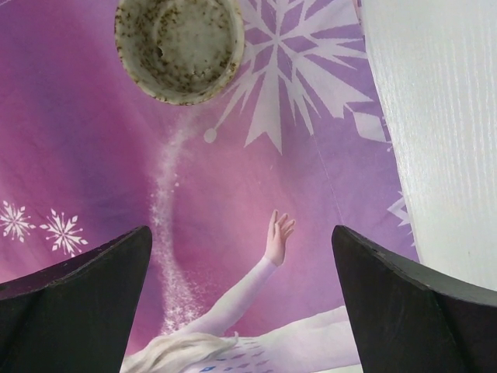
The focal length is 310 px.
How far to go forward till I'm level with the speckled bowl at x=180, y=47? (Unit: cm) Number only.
11.7
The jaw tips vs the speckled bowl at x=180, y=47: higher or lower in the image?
lower
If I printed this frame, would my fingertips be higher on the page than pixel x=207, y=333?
yes
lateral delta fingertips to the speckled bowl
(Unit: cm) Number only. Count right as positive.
-4.0
